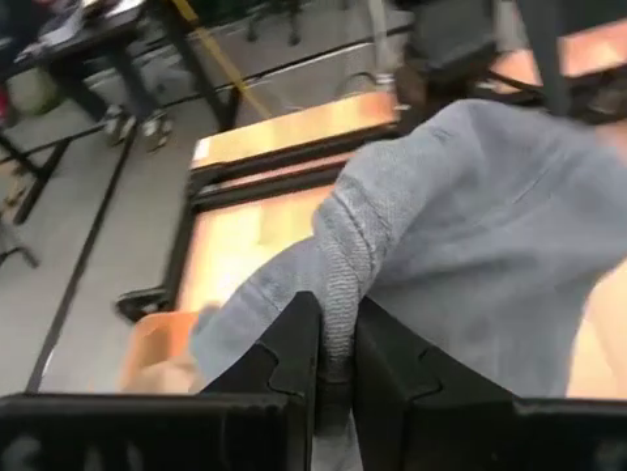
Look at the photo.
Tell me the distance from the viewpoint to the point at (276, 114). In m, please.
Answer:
Roughly 2.21 metres.
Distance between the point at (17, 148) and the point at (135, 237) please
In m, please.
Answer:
Roughly 1.26 metres.
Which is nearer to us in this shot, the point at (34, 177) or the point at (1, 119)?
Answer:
The point at (34, 177).
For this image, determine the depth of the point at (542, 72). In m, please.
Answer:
Roughly 0.17 metres.
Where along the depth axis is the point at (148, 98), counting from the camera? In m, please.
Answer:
Roughly 2.37 metres.
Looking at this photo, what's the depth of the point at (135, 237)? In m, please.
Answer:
Roughly 1.99 metres.
